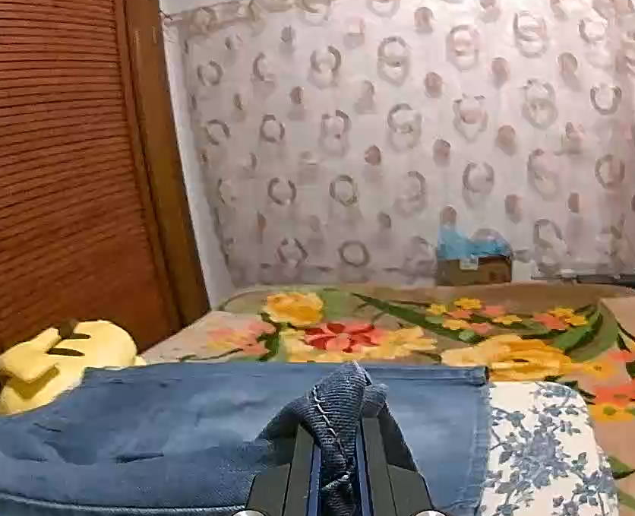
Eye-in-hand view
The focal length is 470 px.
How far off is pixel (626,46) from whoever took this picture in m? 1.58 m
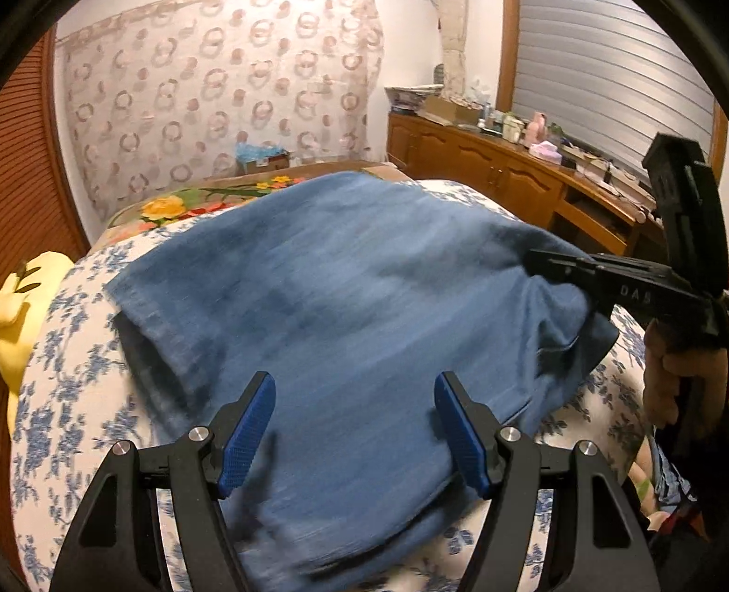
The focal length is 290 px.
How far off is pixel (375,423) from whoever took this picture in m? 0.12 m
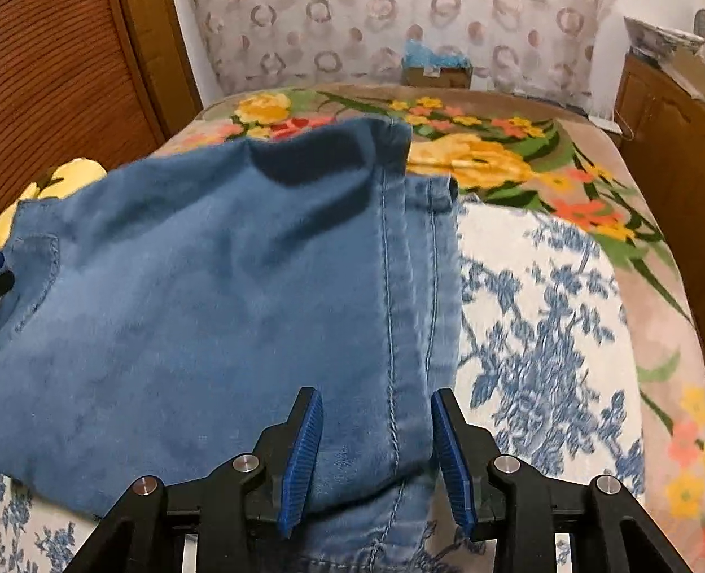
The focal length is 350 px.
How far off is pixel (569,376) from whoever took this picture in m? 0.13 m
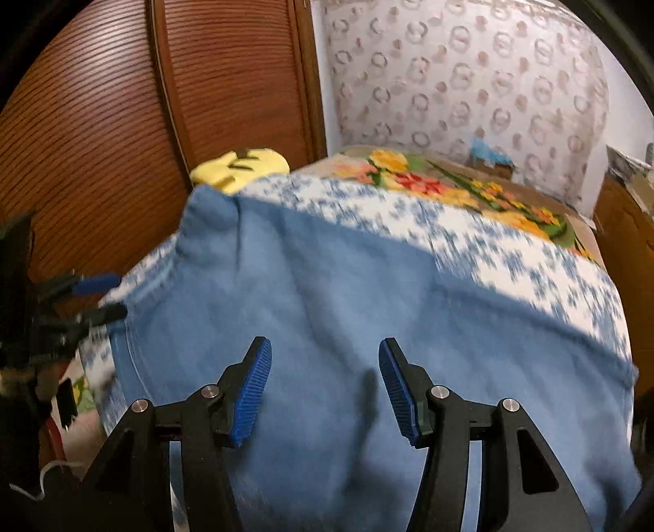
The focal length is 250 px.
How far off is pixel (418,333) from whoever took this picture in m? 0.18 m
